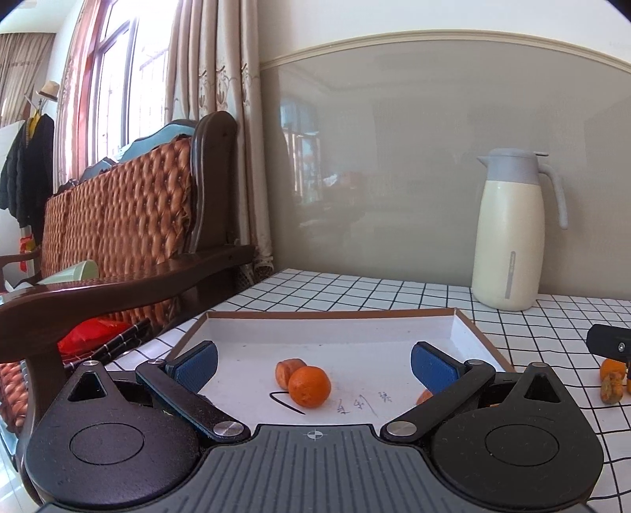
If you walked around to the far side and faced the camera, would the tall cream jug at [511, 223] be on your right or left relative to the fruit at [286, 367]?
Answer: Left
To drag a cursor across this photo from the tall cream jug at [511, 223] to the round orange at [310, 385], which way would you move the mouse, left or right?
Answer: Left
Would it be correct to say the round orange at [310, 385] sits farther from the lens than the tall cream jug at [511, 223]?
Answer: No
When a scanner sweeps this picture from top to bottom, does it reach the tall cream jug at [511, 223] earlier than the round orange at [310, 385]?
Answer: Yes
